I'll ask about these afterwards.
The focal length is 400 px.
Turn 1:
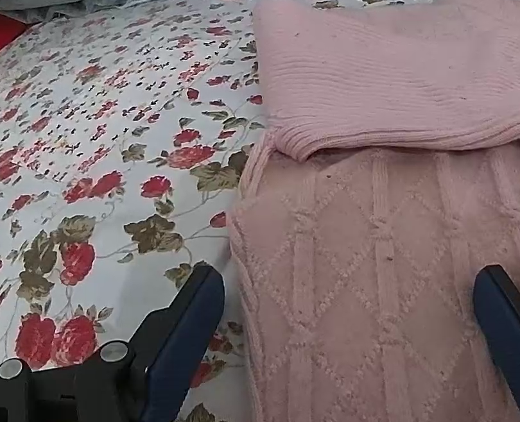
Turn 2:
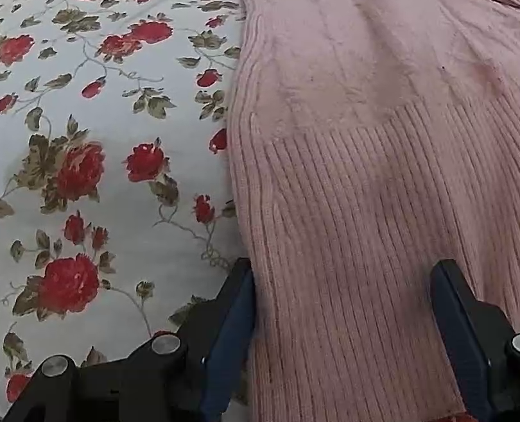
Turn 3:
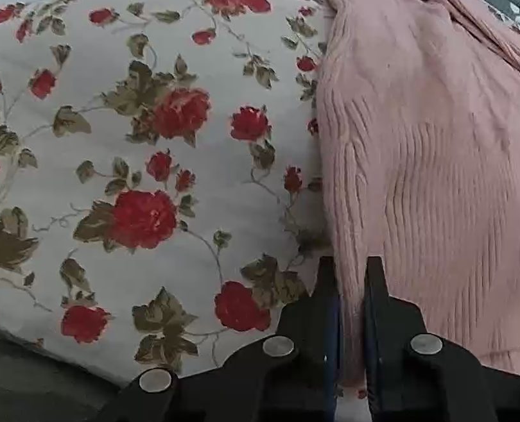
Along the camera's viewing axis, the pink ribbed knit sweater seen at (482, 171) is 16.5 centimetres out.
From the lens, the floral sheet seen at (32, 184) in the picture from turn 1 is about 20.3 centimetres away.
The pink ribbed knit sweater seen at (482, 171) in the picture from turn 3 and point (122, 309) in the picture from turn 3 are 16.3 centimetres apart.
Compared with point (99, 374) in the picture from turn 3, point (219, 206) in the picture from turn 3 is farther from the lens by 3.0 centimetres.
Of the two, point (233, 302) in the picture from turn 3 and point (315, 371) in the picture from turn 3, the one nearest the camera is point (315, 371) in the picture from turn 3.
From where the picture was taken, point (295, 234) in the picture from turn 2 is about 11.4 centimetres away.
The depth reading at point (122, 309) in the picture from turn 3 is 11.5 centimetres.
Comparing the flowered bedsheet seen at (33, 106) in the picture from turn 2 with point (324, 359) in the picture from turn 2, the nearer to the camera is point (324, 359) in the picture from turn 2.
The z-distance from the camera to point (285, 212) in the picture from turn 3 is 14.0 centimetres.
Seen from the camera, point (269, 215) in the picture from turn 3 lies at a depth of 13.9 centimetres.
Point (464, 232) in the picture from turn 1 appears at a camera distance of 11.3 centimetres.
